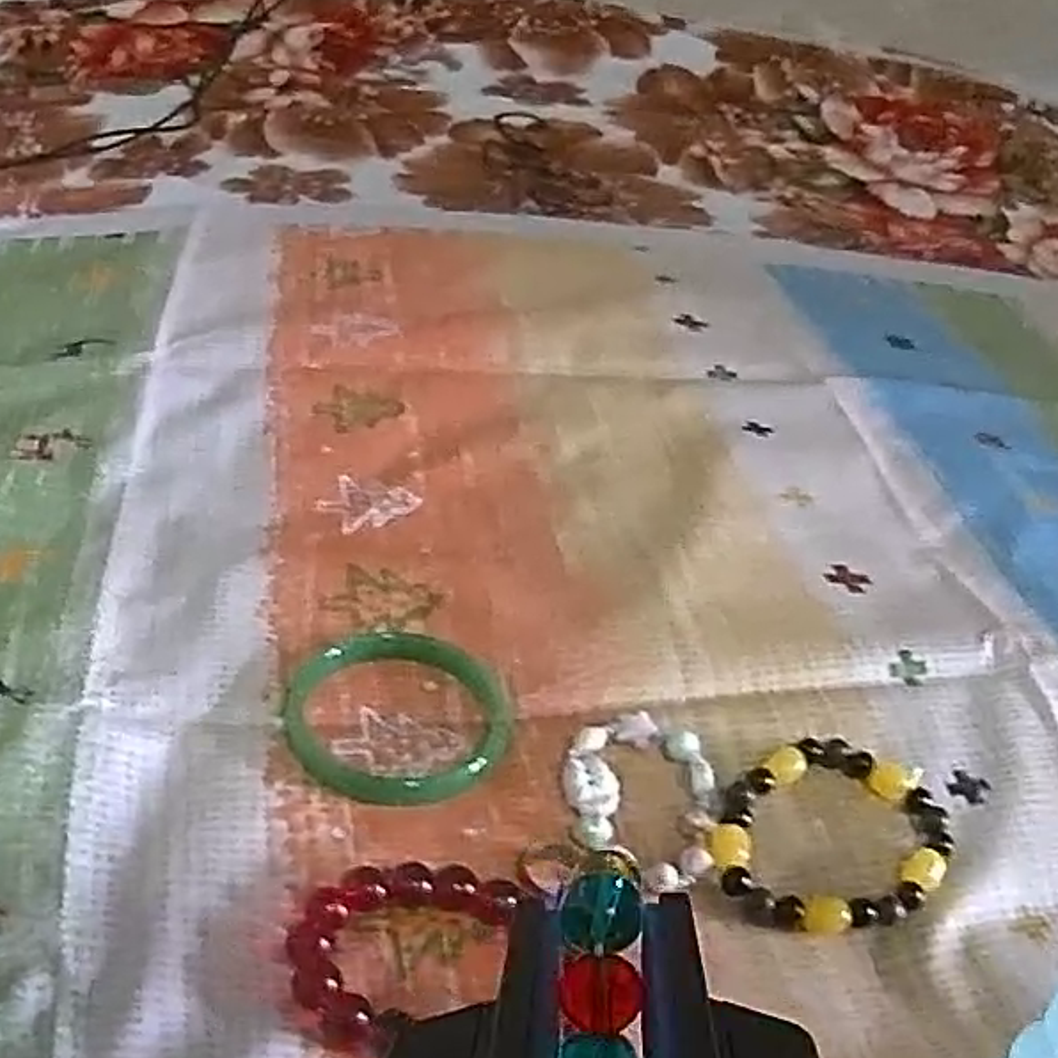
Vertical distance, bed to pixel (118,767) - 0.00 m
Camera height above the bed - 0.26 m
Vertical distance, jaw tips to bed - 0.15 m
